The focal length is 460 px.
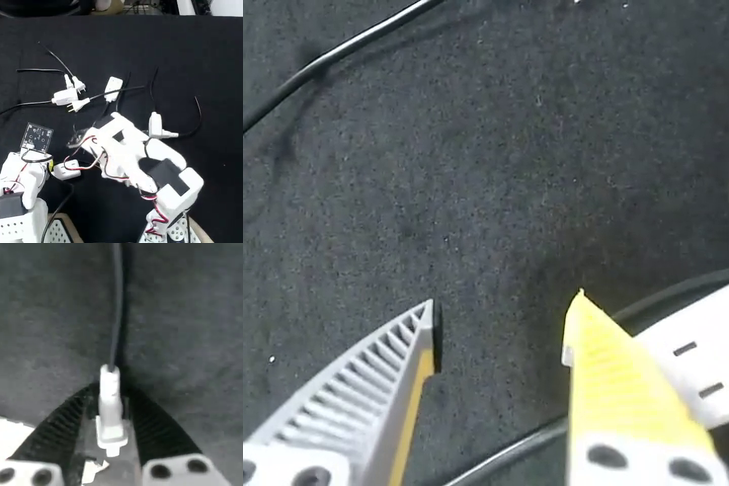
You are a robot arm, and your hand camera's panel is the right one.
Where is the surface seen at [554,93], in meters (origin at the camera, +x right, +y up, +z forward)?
(0.025, 0.054, 0.169)

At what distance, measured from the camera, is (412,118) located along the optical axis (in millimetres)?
180

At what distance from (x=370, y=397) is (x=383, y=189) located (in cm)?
10.4

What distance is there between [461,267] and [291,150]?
91 millimetres

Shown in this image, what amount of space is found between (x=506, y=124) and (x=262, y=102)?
11.0 centimetres

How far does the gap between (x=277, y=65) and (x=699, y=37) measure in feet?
0.553

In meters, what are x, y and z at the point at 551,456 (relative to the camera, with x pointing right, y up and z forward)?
(0.021, -0.070, 0.154)

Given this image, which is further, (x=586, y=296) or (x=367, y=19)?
(x=367, y=19)

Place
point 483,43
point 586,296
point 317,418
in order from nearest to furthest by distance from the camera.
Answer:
point 317,418 < point 586,296 < point 483,43

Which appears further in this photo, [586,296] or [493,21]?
[493,21]

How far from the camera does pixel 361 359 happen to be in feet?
0.333

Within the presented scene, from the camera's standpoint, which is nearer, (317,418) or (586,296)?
(317,418)

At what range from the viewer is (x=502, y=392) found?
0.524 feet

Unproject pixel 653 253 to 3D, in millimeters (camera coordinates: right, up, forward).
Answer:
(55, -3, 155)

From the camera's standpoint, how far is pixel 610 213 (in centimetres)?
15.9

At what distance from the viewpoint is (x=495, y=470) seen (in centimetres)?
15.7

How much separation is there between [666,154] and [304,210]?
13.9 cm

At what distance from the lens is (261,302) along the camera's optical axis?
186mm

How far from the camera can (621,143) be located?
16.2 cm

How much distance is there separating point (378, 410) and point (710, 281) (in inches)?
4.42

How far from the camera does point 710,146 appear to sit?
0.510ft

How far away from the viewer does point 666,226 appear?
155mm

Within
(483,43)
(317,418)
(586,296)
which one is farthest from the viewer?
(483,43)
